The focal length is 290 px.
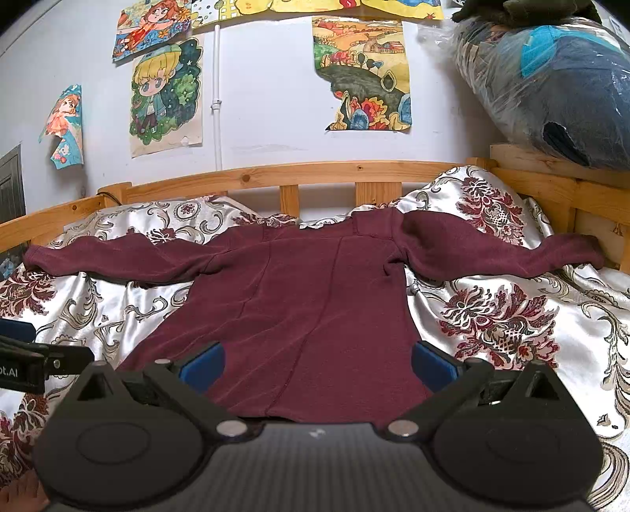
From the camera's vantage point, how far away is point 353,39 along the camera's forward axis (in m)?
0.609

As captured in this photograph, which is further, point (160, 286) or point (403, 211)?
point (403, 211)

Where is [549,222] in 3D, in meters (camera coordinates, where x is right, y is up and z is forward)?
(0.420, 0.094, 0.405)

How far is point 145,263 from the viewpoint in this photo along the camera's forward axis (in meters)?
0.459

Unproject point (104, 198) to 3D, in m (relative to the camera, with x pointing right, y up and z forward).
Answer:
(-0.631, 0.222, 0.672)

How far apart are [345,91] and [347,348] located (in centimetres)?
67.5

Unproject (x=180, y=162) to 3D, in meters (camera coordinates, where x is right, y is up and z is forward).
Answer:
(-0.401, 0.324, 0.736)

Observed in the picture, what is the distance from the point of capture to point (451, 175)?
0.568 m

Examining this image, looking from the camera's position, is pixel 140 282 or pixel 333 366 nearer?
pixel 333 366

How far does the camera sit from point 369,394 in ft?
0.814

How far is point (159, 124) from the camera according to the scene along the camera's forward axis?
0.690 metres

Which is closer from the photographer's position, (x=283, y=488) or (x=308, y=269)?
(x=283, y=488)

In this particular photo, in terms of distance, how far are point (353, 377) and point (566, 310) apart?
239mm

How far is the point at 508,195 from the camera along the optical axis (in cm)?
49.9

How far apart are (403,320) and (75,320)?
1.516ft

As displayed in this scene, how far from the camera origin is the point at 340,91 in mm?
671

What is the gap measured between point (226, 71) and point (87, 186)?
61.8 centimetres

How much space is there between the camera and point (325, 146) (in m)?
0.725

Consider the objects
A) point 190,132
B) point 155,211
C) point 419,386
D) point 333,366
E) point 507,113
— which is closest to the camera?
point 419,386

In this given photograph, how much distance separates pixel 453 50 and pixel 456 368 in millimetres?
834

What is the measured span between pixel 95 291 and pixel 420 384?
1.639 ft

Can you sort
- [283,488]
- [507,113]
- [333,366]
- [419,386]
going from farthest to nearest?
[507,113] > [333,366] > [419,386] > [283,488]

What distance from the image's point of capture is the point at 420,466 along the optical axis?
4.3 centimetres
